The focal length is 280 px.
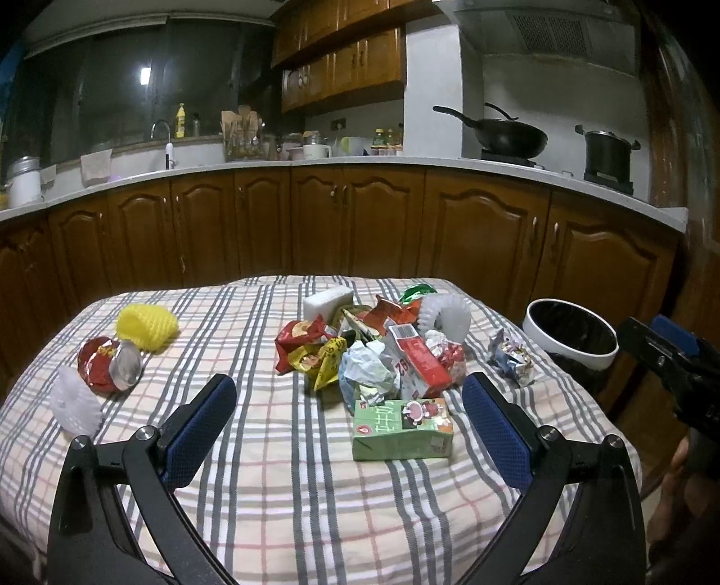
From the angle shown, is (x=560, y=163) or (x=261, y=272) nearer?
(x=560, y=163)

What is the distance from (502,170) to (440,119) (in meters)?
0.59

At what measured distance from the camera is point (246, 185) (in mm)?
1377

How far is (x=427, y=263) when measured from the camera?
40.30 inches

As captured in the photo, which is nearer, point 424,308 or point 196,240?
point 424,308

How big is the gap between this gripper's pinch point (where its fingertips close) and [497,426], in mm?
75

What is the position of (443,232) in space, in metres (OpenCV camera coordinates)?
(0.346, -0.227, 0.932)

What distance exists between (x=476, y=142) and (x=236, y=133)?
1477 mm

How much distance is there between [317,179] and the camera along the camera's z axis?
1.36 meters

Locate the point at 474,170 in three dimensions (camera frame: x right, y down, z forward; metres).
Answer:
(0.415, -0.410, 0.768)

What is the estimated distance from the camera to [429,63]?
97.1 cm

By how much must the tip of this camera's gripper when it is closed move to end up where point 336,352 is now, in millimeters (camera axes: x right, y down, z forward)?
(-10, 22, 153)

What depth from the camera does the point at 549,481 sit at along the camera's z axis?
0.04m

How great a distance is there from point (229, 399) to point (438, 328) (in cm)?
28.0

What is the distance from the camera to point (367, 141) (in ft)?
5.11

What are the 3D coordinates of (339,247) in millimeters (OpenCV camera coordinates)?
(-34, -246, 1374)

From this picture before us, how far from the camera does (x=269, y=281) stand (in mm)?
719

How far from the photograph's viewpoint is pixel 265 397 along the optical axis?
0.913ft

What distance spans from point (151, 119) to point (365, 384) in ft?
7.07

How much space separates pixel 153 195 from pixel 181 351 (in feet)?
3.81

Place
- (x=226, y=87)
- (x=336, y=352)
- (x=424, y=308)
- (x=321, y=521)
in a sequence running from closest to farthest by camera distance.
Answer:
(x=321, y=521), (x=336, y=352), (x=424, y=308), (x=226, y=87)

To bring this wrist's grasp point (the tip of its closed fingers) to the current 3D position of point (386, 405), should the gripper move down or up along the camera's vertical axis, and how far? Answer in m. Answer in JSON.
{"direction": "down", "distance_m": 0.063}

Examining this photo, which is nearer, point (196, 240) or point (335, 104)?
point (196, 240)

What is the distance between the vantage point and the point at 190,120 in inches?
57.17

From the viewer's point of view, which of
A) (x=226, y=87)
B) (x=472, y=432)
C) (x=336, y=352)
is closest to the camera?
(x=472, y=432)

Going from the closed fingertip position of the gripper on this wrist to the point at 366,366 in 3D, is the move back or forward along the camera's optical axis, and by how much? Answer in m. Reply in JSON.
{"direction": "forward", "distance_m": 0.116}

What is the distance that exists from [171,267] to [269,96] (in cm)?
164.0
